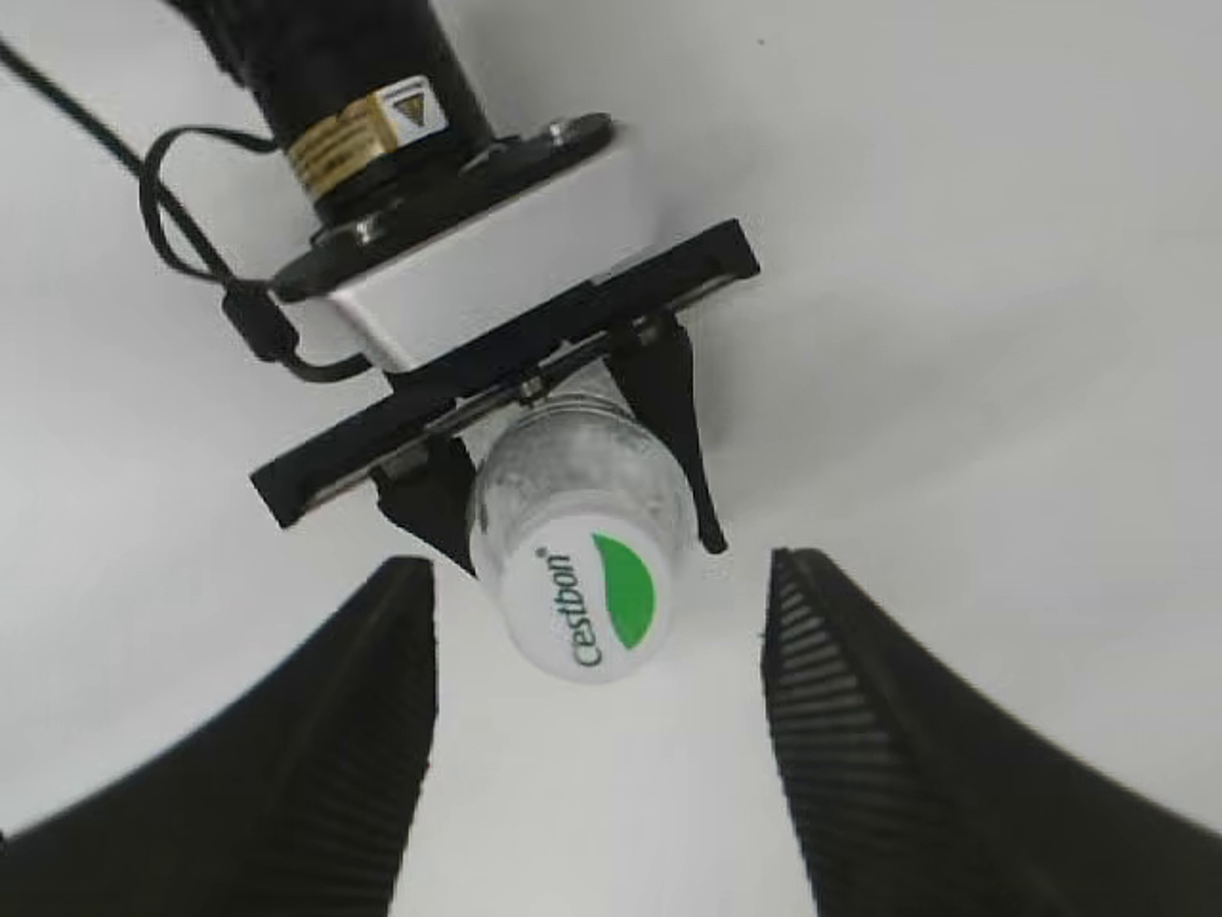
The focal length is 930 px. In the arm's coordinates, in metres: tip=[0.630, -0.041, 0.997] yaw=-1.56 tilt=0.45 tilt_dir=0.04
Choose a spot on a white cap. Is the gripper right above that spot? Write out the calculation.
White cap: pixel (587, 581)
Spot straight below the gripper: (605, 584)
Gap right in the picture ≈ -0.003 m
Gap up in the picture ≈ 0.000 m
Picture right, in the arm's axes = (cos(yaw), sin(yaw)) = (cos(-1.56), sin(-1.56)) = (0.011, -1.000)
Picture up, in the arm's axes = (-sin(yaw), cos(yaw)) = (1.000, 0.011)
Move = gap right × picture right + gap up × picture up = -0.003 × (0.011, -1.000) + 0.000 × (1.000, 0.011) = (0.000, 0.003) m
New position = tip + move = (0.630, -0.041) + (0.000, 0.003) = (0.630, -0.038) m
Length of the move = √(0.000² + 0.003²) = 0.003 m
Lined up (within 0.02 m)? 0.003 < 0.02, so yes
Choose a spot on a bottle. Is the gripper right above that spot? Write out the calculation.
Bottle: pixel (583, 507)
Spot straight below the gripper: (605, 584)
Gap right in the picture ≈ -0.004 m
Gap up in the picture ≈ 0.012 m
Picture right, in the arm's axes = (cos(yaw), sin(yaw)) = (cos(-1.56), sin(-1.56)) = (0.011, -1.000)
Picture up, in the arm's axes = (-sin(yaw), cos(yaw)) = (1.000, 0.011)
Move = gap right × picture right + gap up × picture up = -0.004 × (0.011, -1.000) + 0.012 × (1.000, 0.011) = (0.012, 0.004) m
New position = tip + move = (0.630, -0.041) + (0.012, 0.004) = (0.642, -0.037) m
Length of the move = √(0.012² + 0.004²) = 0.013 m
Lined up (within 0.02 m)? 0.013 < 0.02, so yes
